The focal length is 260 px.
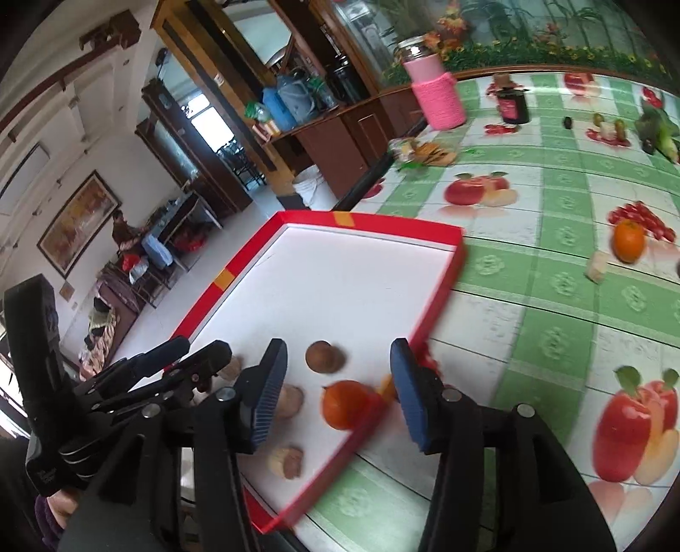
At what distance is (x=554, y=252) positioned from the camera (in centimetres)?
15.6

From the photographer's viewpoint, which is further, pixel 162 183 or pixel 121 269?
pixel 162 183

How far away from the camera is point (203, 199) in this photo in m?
3.313

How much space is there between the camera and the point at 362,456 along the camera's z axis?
0.459 feet

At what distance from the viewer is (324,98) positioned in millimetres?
1322

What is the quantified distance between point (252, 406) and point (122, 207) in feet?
17.366

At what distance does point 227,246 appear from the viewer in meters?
2.855

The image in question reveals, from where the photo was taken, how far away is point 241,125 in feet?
5.883

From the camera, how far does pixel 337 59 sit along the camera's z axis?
44.98 inches

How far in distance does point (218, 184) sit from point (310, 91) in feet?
8.211

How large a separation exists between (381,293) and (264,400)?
0.499 ft

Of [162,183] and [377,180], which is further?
[162,183]

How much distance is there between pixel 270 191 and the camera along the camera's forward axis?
3411mm

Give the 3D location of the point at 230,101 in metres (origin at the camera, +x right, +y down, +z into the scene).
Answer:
(-0.845, -1.418, 1.599)

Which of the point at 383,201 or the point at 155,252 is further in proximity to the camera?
the point at 155,252

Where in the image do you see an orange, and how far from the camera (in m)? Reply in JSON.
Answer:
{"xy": [344, 404], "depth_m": 0.138}

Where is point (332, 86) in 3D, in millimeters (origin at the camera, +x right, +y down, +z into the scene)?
(-27, -1093, 1187)

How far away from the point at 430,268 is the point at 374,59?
1.450 meters
